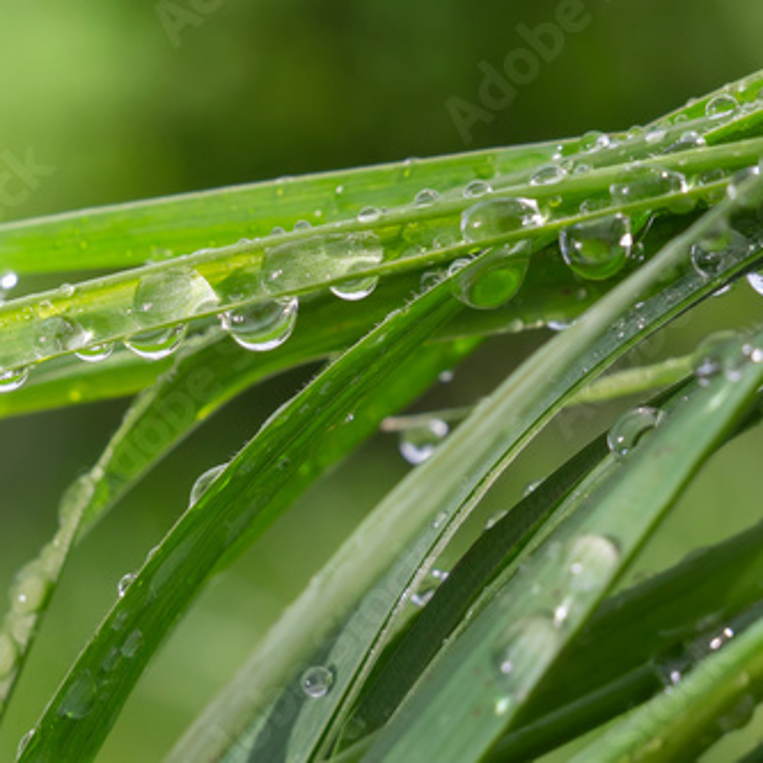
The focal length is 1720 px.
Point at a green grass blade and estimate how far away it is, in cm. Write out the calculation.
Location: (244, 512)
Edges: (24, 759), (450, 287)
Span in the image = √((450 - 24)² + (759 - 287)²) = 636 px
Physical span ≈ 3.1 cm
Distance = focal length × physical span / span in the image = 1720 × 3.1 / 636 = 8.4 cm
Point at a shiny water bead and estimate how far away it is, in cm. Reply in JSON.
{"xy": [324, 262], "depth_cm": 8.2}
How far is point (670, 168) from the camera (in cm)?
8.2
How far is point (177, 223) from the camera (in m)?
0.09
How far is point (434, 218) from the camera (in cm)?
8.2
